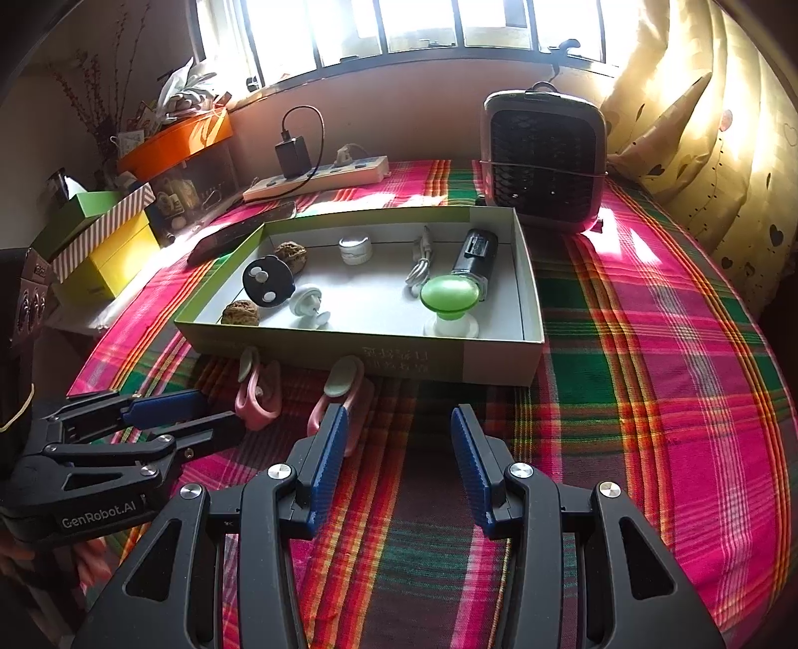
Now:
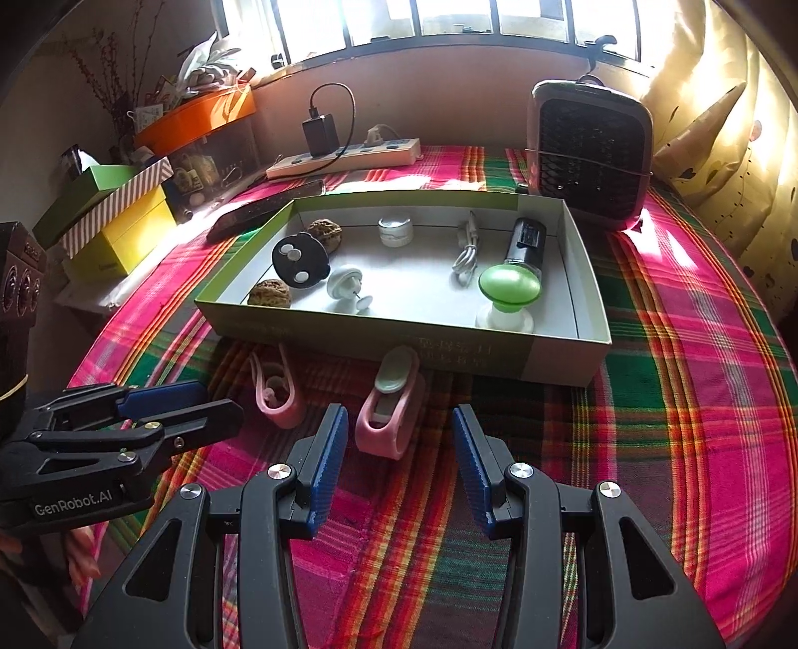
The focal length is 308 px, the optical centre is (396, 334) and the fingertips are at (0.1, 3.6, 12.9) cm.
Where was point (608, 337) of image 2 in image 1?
[542, 337]
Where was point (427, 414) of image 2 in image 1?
[375, 416]
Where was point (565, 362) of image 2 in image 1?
[501, 363]
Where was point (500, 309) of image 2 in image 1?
[443, 318]
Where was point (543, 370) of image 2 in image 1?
[482, 372]
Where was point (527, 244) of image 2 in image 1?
[474, 254]
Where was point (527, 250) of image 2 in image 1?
[475, 260]
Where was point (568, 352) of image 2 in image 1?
[504, 353]
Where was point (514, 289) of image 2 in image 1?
[453, 298]
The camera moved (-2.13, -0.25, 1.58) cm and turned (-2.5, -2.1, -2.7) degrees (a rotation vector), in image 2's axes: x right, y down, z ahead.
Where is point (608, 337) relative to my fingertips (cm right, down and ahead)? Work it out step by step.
Same point in image 1: (542, 337)
Lens distortion: too large to triangulate
Depth by eye ≈ 11.0 cm
Right of the camera ≈ 9.1 cm
Down from the camera ≈ 0.1 cm
Offset = (right, down, depth) − fingertips = (9.1, 0.1, 11.0) − (0.1, 3.6, 12.9) = (9.0, -3.5, -1.9) cm
Would closing now pinch that exact spot? no
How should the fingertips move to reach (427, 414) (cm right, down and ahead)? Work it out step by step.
Same point in image 1: (375, 416)
Lens distortion: small
Without the rotation = (375, 416) rotated by (2.5, 2.1, 2.7) degrees = (383, 401)
Shift in x = 383 − 427 = -44 px
Pixels from centre = 383 − 396 = -13 px
Depth = (focal length × move right − pixels from centre × move ahead) / shift = (308 × (-2.13) − (-13) × 1.58) / (-44) = (-656.04 − (-20.54)) / (-44) = -635.5 / (-44) = 14.4 cm
Right of the camera = (x − centre x) × depth / focal length = (427 − 396) × 14.4 / 308 = 1.4 cm
Down from the camera = (y − centre y) × depth / focal length = (414 − 334) × 14.4 / 308 = 3.7 cm
Offset = (right, down, depth) − fingertips = (1.4, 3.7, 14.4) − (0.1, 3.6, 12.9) = (1.3, 0.1, 1.5) cm
Would closing now pinch that exact spot? maybe
